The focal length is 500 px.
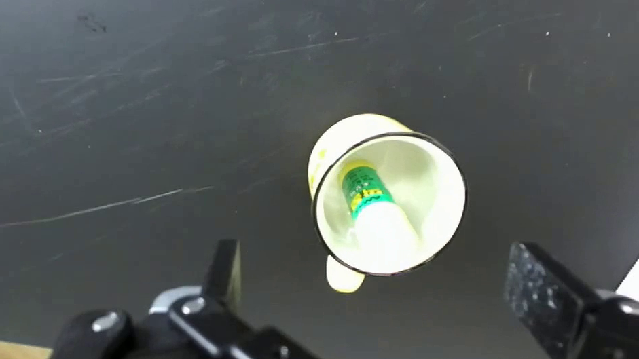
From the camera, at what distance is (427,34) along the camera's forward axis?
36.4 centimetres

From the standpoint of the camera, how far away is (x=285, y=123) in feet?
1.22

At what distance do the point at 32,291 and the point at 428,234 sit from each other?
12.54 inches

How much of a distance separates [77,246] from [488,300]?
0.35 metres

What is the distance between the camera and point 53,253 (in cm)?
38.3

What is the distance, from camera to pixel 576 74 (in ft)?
1.27

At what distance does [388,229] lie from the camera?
0.29 m

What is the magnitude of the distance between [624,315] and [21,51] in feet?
1.21

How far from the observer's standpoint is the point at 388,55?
36.5 cm

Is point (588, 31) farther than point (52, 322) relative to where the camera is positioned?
No

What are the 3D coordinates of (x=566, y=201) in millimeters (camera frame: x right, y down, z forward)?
(199, 18, 421)

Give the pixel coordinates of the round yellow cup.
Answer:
(337,142)

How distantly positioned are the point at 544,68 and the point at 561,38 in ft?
0.07

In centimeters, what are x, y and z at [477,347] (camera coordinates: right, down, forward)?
(14.4, 15.4, 46.1)

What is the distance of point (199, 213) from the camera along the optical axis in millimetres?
387

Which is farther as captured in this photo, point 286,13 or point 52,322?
point 52,322

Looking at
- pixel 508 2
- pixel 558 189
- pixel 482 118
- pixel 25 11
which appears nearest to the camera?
pixel 25 11

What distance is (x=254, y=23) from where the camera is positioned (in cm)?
34.7
